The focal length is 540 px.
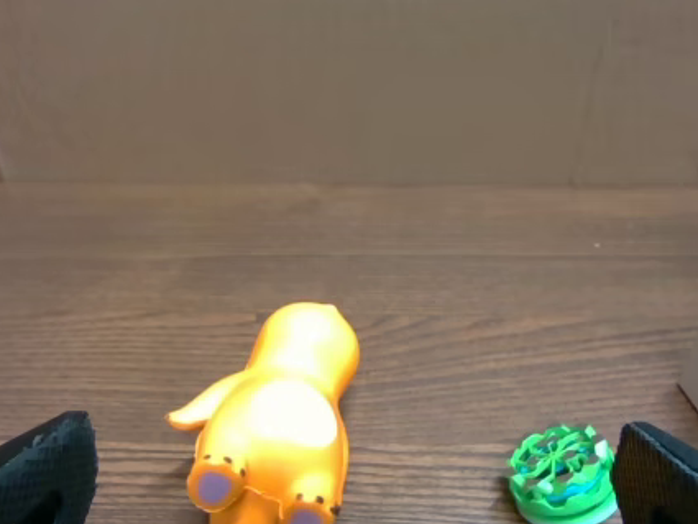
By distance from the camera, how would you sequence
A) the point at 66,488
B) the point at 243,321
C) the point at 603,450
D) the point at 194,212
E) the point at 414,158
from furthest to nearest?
the point at 414,158 > the point at 194,212 > the point at 243,321 > the point at 603,450 > the point at 66,488

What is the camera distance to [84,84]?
55.9cm

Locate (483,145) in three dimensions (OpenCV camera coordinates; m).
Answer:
(0.148, -0.128, 0.581)

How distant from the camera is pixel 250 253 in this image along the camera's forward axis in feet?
1.57

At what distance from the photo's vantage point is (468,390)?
33.3 cm

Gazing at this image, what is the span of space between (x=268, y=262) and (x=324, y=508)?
283 mm

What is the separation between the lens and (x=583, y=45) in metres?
0.52

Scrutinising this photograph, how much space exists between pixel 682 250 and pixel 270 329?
39.3cm

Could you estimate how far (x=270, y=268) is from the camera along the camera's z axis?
0.46 m

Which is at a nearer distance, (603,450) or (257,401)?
(257,401)

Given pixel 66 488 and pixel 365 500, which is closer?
pixel 66 488

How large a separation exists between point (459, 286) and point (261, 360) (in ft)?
0.68

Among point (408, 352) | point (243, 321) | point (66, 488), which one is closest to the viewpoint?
point (66, 488)

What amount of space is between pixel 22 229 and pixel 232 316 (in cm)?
27.1

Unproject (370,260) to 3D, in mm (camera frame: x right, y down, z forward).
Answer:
(19, -2, 467)

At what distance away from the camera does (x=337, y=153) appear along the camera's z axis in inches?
23.27

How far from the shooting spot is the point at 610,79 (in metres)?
0.54

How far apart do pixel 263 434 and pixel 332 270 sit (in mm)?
248

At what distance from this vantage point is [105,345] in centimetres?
37.2

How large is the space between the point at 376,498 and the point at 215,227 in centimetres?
32.8

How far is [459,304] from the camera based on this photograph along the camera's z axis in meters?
0.41

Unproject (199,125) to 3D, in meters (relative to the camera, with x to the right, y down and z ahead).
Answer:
(-0.162, -0.148, 0.579)
